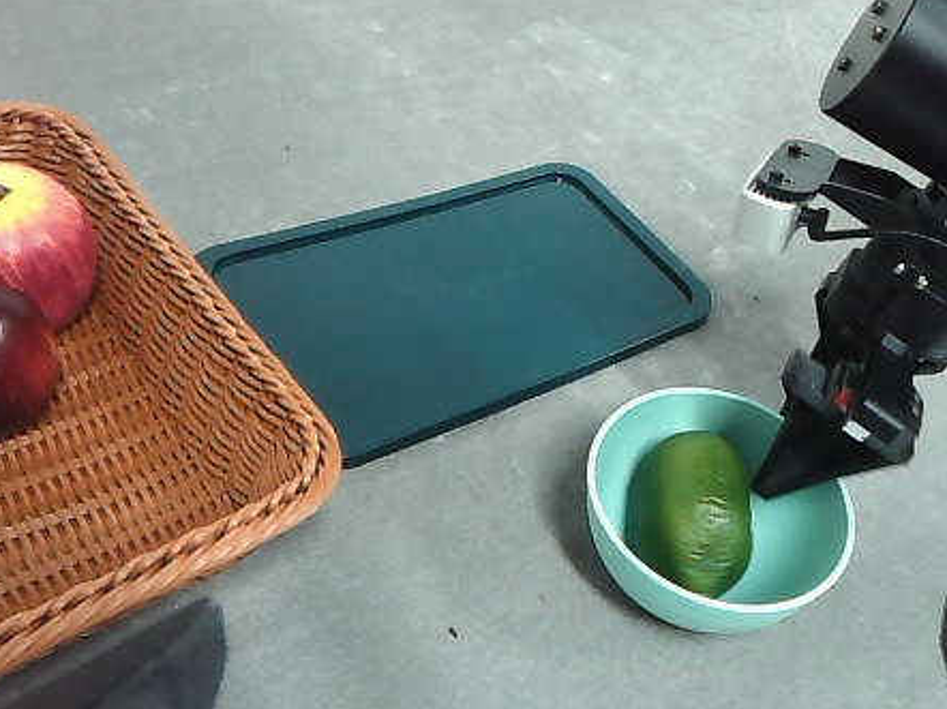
how much distance between gripper fingers and the wicker basket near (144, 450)
Tell me briefly. Close to 36.6 cm.
Quick one: depth of the avocado? Tell me briefly. About 42.5 cm from the camera.
Operator check: the teal bowl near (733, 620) left or right of TCP? Tell me briefly. Right for the teal bowl.
Determine the axial distance between the fingertips and the dark teal tray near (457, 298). Tell me briefly. 43.1 cm.
Estimate how far the red-orange fruit sits to the left or right of the gripper tips. Tell me briefly. 24.7 cm left, more or less.
Advance the TCP 20 cm along its approach direction: would it remain short of the teal bowl? Answer yes or no. yes
